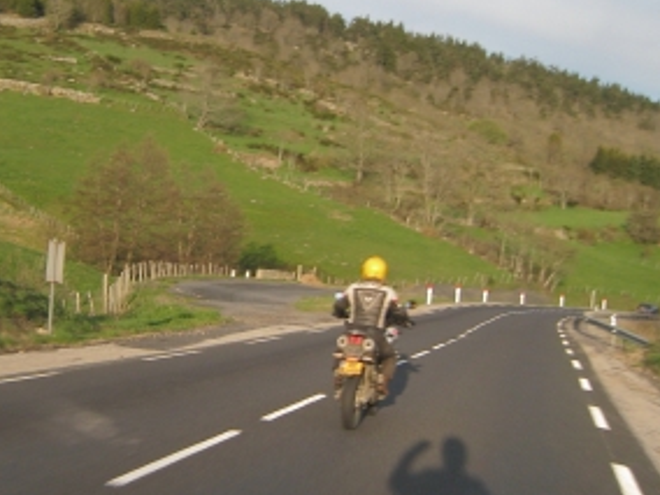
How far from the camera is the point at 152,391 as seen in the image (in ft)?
43.9

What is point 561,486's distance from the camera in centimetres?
968

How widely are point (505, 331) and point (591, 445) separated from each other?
27.8 metres

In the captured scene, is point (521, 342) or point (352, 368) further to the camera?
point (521, 342)

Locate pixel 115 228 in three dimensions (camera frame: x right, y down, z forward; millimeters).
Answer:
(-12382, -1049, 57000)

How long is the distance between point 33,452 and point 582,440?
702 cm

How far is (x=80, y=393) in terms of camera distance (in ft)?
41.1

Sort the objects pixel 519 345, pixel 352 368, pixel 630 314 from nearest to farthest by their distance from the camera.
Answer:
1. pixel 352 368
2. pixel 519 345
3. pixel 630 314

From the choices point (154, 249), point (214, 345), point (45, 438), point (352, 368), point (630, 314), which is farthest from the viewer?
point (630, 314)

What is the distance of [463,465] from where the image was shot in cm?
1018

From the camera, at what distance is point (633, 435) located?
13782 mm

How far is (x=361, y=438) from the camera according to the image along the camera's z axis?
11269mm

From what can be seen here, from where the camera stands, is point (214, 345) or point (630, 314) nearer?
point (214, 345)

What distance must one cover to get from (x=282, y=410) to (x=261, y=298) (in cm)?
3271

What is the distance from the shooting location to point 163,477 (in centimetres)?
816

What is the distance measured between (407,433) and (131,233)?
156ft

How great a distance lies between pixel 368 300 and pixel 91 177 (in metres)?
47.9

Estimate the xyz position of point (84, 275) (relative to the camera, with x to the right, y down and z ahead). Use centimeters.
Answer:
(-1281, 149, 5157)

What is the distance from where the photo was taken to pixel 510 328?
139 ft

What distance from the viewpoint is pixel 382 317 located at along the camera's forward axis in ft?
39.9

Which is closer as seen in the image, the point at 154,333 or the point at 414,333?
the point at 154,333

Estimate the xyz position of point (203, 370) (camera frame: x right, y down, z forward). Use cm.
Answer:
(-212, 205, 1670)

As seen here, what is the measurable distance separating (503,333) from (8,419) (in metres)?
29.6
